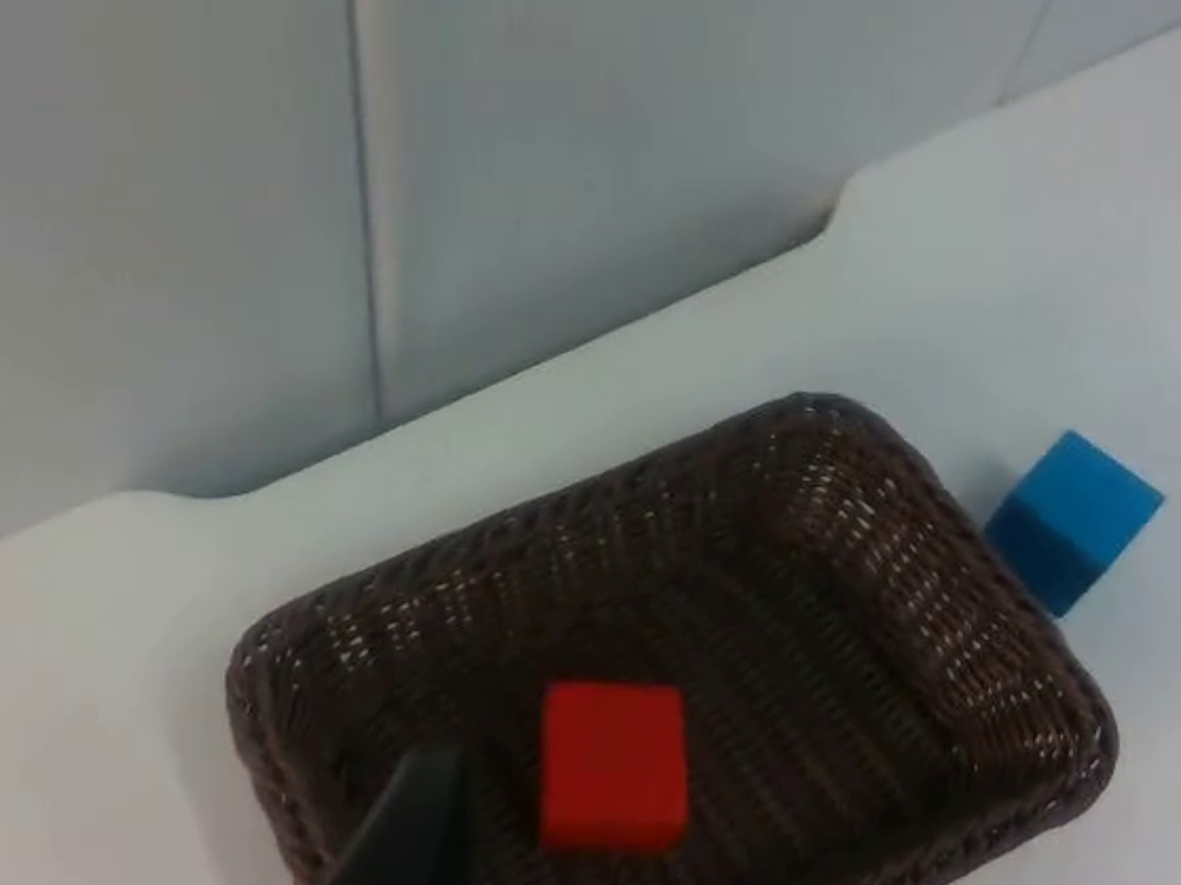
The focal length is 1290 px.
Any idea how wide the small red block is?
Approx. 51 millimeters.
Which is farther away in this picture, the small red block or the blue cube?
The blue cube.
